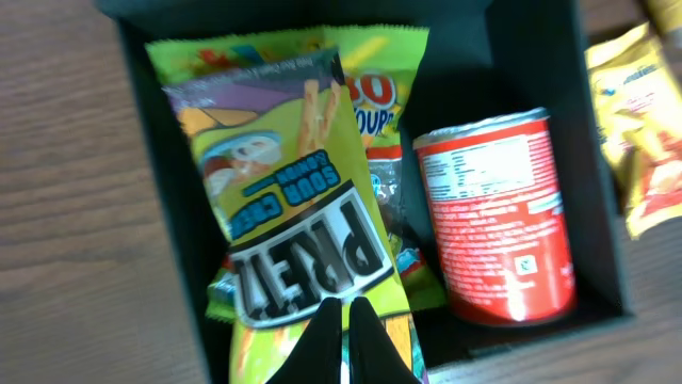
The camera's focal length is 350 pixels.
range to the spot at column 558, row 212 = 0.168m.
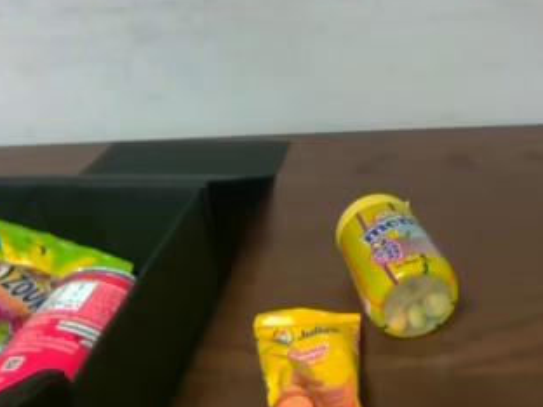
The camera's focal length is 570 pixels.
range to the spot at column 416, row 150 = 0.552m.
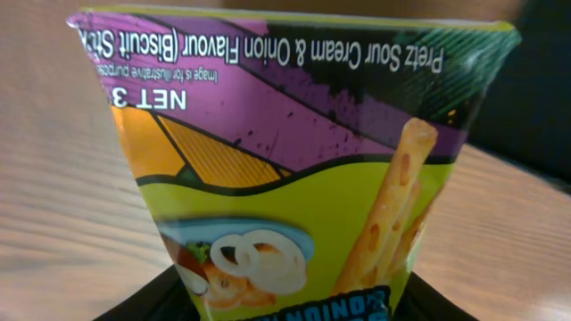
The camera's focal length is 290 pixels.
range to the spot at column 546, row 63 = 0.133m.
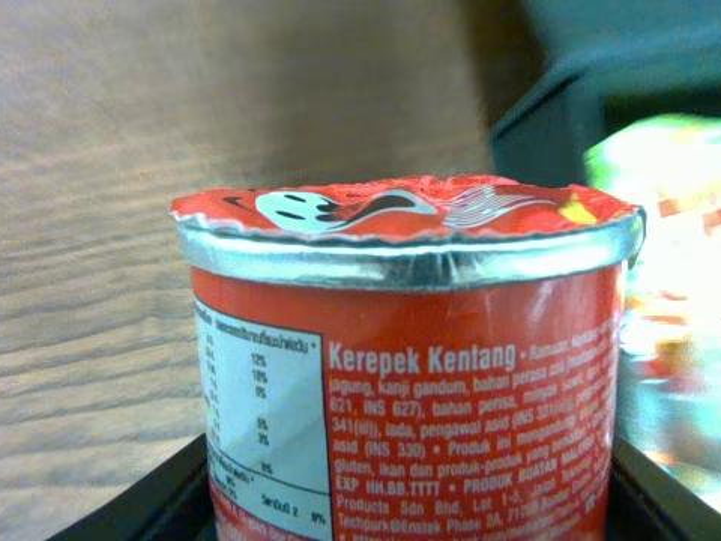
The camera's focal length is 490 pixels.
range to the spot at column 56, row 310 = 0.205m.
